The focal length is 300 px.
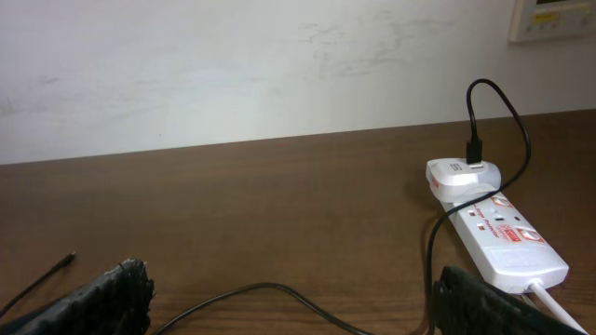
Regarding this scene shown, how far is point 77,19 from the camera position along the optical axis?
54.2 centimetres

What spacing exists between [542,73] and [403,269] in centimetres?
48.9

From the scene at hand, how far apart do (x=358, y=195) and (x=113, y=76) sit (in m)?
0.524

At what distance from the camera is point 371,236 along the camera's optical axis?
34.6cm

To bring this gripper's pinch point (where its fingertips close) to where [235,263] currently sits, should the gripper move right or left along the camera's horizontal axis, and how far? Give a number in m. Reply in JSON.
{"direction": "left", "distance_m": 0.067}

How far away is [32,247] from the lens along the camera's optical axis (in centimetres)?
41.2

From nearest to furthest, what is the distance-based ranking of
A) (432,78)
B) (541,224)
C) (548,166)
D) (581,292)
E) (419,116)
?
(581,292), (541,224), (548,166), (432,78), (419,116)

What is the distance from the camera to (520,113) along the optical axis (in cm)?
57.3

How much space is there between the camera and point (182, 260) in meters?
0.354

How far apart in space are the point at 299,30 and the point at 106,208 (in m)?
0.437

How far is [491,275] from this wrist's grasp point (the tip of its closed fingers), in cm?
24.9

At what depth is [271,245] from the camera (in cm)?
35.6

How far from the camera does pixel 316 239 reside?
1.162ft

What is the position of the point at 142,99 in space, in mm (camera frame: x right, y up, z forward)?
(-308, 137, 608)

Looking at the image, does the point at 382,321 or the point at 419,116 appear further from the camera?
the point at 419,116

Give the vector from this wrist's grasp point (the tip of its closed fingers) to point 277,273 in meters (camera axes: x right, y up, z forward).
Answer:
(-0.018, -0.077, 0.223)

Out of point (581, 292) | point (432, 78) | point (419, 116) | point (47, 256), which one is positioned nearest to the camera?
point (581, 292)

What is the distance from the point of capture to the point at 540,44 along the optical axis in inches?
20.13

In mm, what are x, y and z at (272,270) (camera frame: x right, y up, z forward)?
(-24, -110, 321)

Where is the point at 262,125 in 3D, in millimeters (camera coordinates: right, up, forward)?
(-68, 85, 619)

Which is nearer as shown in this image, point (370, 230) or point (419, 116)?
point (370, 230)

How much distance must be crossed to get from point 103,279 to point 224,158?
0.515 meters

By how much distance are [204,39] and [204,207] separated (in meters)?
0.311

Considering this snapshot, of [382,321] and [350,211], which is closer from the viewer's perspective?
[382,321]

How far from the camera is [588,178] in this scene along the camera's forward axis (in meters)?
0.388

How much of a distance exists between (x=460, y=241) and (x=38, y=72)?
2.573 feet

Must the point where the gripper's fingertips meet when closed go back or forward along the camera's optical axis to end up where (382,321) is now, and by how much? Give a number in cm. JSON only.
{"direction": "forward", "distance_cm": 16.1}
